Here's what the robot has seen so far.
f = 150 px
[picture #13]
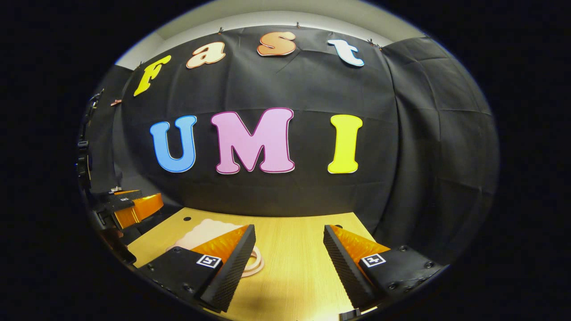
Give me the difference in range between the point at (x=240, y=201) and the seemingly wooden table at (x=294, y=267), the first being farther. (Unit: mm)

Approximately 300 millimeters.

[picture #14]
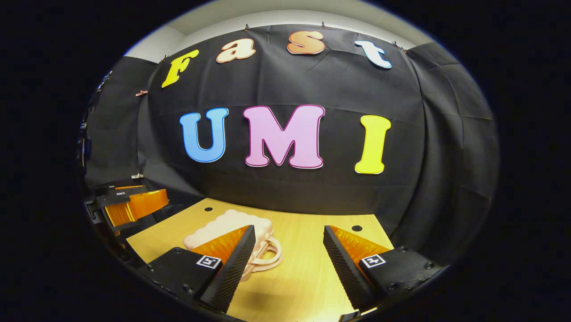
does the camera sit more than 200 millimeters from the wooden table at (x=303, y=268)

Yep.

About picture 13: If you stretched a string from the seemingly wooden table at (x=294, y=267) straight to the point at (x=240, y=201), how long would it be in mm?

Approximately 453 millimeters.

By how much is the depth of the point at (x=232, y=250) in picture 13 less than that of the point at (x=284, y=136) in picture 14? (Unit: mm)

510 millimeters.

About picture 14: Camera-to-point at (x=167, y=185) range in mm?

Approximately 688 millimeters.

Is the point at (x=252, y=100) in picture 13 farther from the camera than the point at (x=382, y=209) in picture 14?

Nope.

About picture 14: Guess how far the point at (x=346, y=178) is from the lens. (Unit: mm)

Approximately 628 millimeters.

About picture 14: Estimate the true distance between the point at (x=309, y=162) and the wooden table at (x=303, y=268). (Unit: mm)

Approximately 495 millimeters.

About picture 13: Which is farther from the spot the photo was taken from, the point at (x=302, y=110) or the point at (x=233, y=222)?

The point at (x=233, y=222).

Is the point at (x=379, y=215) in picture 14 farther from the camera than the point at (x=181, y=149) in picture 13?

Yep.

